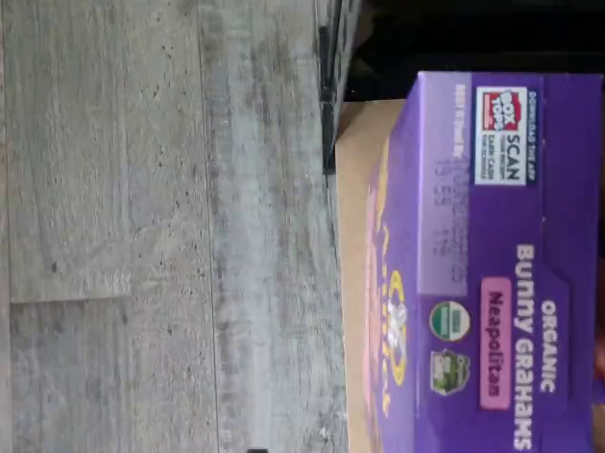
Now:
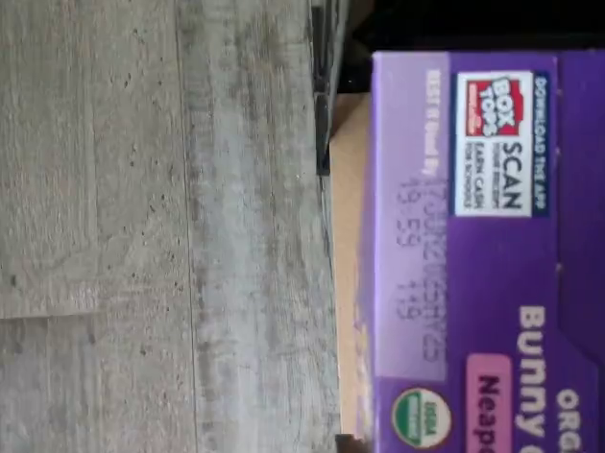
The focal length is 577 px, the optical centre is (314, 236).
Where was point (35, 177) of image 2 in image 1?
[74, 175]
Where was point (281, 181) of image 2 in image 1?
[292, 180]
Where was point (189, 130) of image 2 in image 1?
[210, 134]
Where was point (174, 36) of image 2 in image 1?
[197, 52]
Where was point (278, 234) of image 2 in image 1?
[289, 226]
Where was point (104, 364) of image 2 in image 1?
[135, 341]
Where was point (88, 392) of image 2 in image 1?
[121, 366]
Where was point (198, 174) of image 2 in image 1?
[218, 173]
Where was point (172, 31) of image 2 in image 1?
[195, 47]
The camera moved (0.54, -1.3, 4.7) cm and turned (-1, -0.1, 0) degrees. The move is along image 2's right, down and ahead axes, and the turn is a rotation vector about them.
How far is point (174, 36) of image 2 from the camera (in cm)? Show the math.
Same point in image 1: (197, 52)
Lens distortion: small
Without the rotation = (197, 52) rotated by (1, 0.1, 0) degrees = (197, 41)
Parallax in x = 197 - 174 = 23 px
Pixels from centre = 197 - 314 = -117 px
Depth = (focal length · move right - pixels from centre · move ahead) / parallax = (577 · 0.54 - (-117) · 4.7) / 23 = (311.58 - (-549.9)) / 23 = 861.48 / 23 = 37.5 cm
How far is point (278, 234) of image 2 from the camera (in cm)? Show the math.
Same point in image 1: (289, 226)
Lens distortion: small
Without the rotation = (289, 226) rotated by (1, 0.1, 0) degrees = (290, 216)
Parallax in y = 216 - 234 = -18 px
Pixels from centre = 216 - 236 = -20 px
Depth = (focal length · move down - pixels from centre · move ahead) / parallax = (577 · (-1.3) - (-20) · 4.7) / (-18) = (-750.1 - (-94)) / (-18) = -656.1 / (-18) = 36.5 cm
